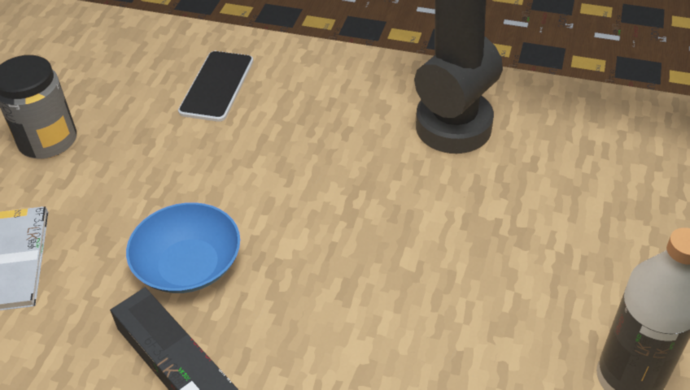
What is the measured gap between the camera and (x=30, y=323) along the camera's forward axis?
935mm

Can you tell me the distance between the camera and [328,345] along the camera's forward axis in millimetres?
905

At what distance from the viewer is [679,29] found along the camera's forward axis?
2.477 meters

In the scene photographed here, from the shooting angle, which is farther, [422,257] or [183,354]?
[422,257]

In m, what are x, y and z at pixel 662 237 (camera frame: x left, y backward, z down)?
(-0.378, -0.996, 0.051)

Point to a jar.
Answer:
(35, 107)

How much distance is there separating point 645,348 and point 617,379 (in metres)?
0.067

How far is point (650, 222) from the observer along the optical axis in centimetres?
101.3

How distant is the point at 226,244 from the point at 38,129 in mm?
301

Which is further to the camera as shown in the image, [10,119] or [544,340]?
[10,119]

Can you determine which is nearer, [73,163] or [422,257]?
[422,257]

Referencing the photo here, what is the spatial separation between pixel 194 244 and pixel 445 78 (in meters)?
0.364

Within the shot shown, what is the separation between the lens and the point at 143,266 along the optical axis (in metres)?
0.967

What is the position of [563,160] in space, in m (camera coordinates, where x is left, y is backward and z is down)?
(-0.284, -1.088, -0.045)

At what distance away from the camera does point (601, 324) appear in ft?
3.002

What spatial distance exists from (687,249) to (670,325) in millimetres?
80

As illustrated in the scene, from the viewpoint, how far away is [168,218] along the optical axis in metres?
1.003

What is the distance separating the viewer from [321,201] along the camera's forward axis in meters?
1.050
